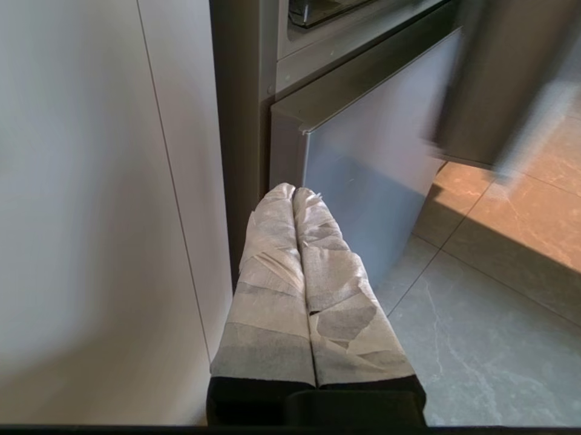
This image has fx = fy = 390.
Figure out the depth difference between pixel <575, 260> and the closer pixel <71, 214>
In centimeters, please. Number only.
109.9

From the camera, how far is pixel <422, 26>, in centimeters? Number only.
60.4

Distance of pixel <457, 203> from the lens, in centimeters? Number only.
154.2

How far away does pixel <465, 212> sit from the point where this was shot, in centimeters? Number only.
151.1

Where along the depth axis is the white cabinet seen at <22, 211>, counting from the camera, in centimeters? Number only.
26.8

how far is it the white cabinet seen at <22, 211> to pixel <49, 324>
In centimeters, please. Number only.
12.9

